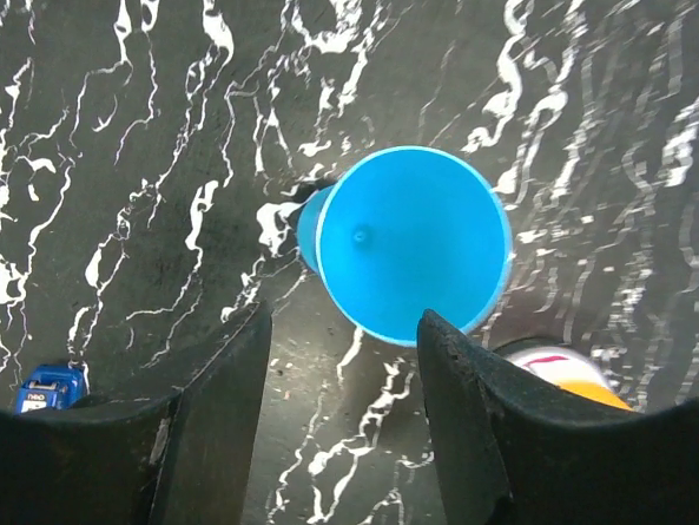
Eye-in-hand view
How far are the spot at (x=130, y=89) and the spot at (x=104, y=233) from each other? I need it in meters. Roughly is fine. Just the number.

0.10

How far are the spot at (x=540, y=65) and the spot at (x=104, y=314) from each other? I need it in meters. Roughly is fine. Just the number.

0.38

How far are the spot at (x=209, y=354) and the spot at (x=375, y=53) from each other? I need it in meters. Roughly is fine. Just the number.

0.30

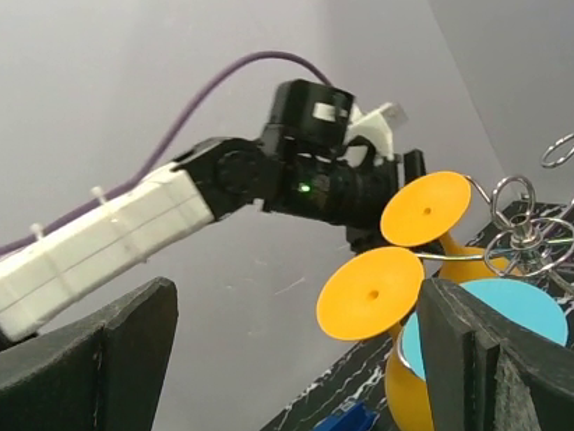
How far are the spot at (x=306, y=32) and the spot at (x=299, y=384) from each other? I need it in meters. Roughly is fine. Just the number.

0.56

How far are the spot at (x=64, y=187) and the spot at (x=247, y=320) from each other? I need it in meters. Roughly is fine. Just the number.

0.33

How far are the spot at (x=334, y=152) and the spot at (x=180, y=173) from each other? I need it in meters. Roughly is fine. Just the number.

0.14

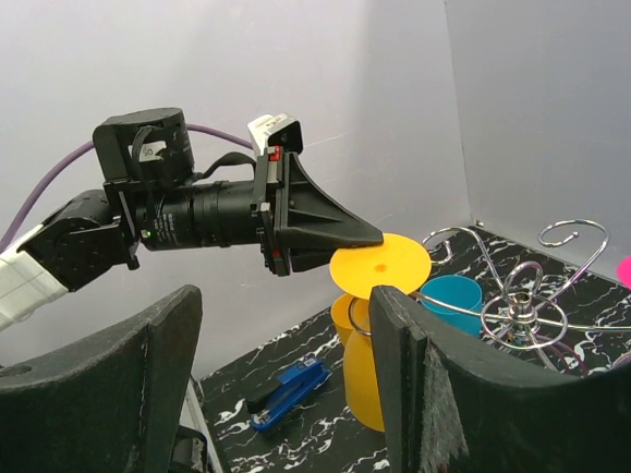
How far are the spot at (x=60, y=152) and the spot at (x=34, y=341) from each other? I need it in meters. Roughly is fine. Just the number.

0.32

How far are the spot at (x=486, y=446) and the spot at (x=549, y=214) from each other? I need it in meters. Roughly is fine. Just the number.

0.89

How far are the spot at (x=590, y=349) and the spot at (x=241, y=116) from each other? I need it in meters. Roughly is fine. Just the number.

0.66

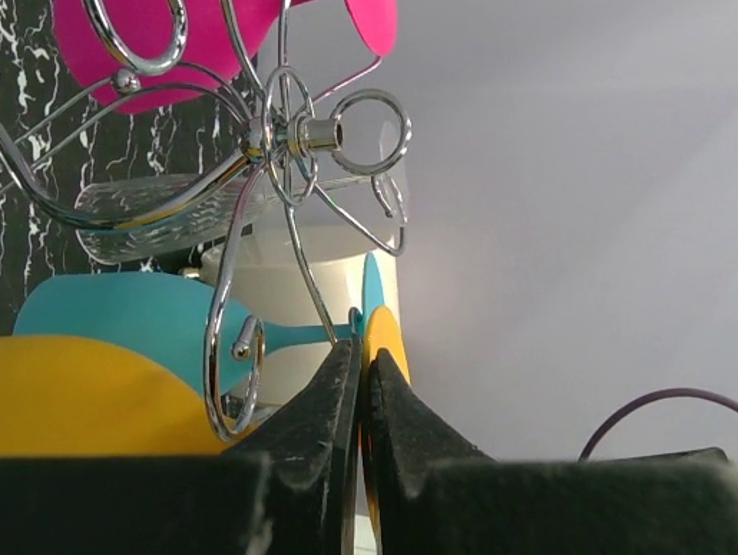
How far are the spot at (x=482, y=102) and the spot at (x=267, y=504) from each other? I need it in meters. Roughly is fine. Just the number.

0.84

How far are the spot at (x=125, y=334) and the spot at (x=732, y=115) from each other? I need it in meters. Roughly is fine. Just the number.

0.77

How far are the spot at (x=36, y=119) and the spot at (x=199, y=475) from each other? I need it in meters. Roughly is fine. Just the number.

0.55

